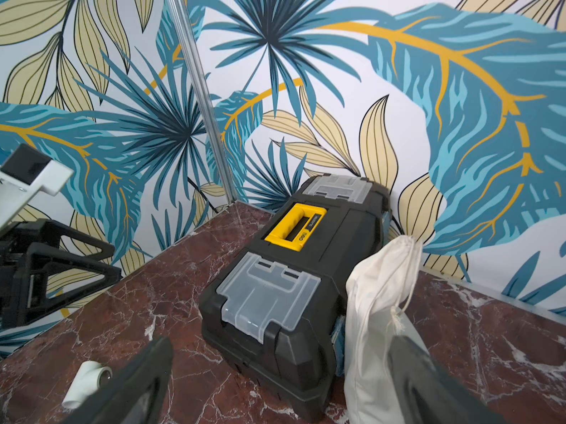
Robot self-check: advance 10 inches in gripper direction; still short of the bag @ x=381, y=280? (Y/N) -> N
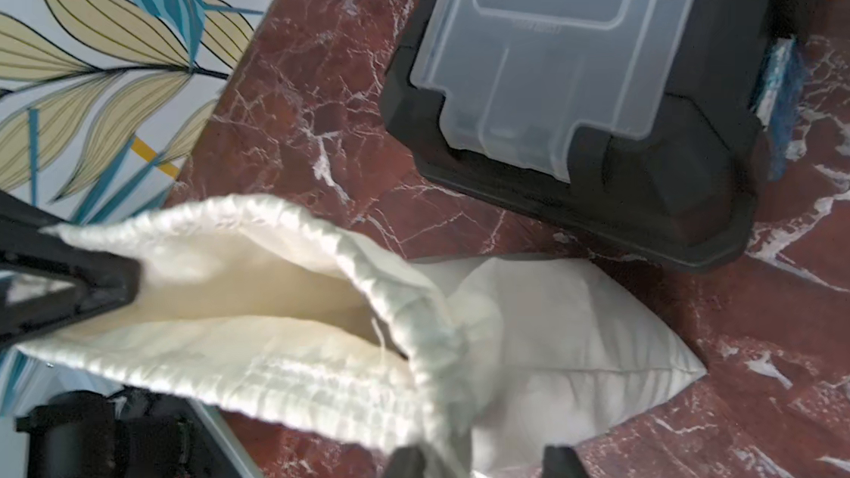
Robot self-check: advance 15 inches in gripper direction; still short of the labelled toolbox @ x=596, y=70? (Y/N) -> N
